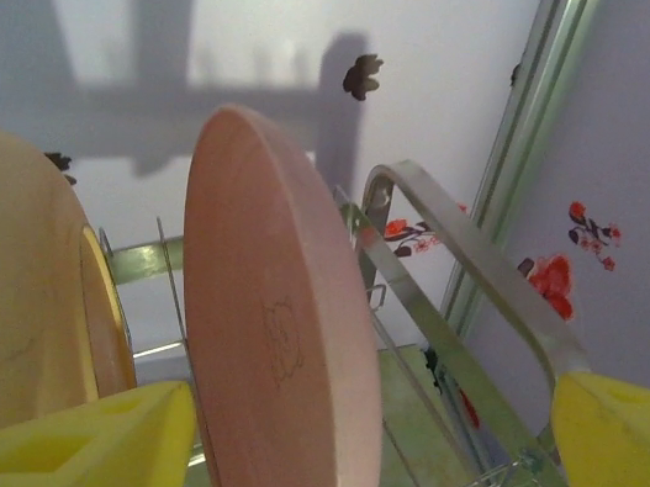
Moving straight along its axis, the tool tip reaches the level of the dish rack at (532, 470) after 8.2cm.
Getting the TCP in line with the dish rack takes 7.6cm to the right and 13.1cm down.
